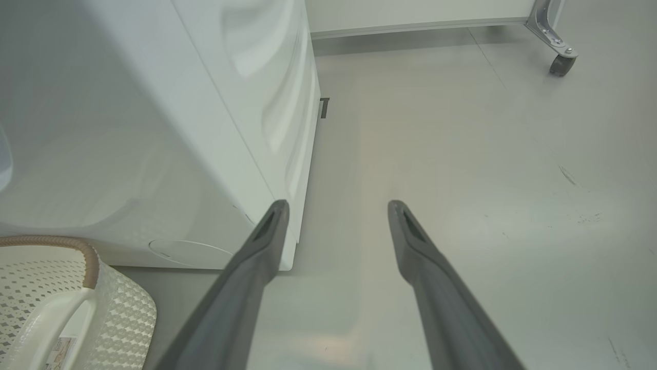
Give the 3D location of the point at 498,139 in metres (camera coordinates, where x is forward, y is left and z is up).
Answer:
(0.477, -0.337, 0.127)

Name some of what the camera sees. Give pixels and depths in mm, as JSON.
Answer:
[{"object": "small wheel", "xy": [562, 65], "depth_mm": 555}, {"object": "washing machine", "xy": [129, 128], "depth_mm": 146}]

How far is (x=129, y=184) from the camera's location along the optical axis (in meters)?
0.194

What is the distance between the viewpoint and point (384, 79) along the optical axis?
67.3 centimetres

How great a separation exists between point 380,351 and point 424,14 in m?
0.775

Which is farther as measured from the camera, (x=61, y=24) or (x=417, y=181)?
(x=417, y=181)

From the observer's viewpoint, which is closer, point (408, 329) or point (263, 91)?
point (263, 91)

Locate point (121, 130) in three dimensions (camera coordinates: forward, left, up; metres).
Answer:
(0.148, 0.116, 0.044)

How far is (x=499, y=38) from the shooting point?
728 millimetres

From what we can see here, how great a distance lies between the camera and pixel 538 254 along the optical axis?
1.098 feet

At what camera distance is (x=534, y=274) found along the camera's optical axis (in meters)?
0.320

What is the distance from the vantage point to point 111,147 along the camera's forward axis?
0.160 meters

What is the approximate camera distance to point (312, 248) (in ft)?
1.296

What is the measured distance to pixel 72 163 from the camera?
0.174 m

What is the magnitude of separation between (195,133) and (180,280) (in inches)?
12.10

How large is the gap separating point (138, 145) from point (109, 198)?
0.295 feet

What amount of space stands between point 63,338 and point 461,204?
498 millimetres

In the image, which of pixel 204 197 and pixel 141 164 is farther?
pixel 204 197
